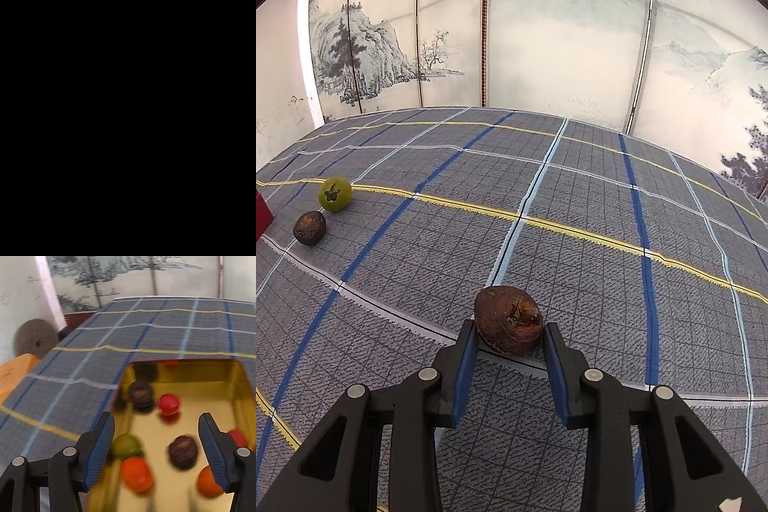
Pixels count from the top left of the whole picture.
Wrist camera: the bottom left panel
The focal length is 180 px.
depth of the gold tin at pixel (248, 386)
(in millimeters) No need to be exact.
201 millimeters
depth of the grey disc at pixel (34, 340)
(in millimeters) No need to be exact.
1447 millimeters
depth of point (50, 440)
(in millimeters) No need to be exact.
268 millimeters
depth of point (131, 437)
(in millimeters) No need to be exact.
208 millimeters
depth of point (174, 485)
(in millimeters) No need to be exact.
185 millimeters
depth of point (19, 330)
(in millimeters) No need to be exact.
1328 millimeters
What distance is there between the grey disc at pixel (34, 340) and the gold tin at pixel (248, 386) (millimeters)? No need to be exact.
1638 millimeters
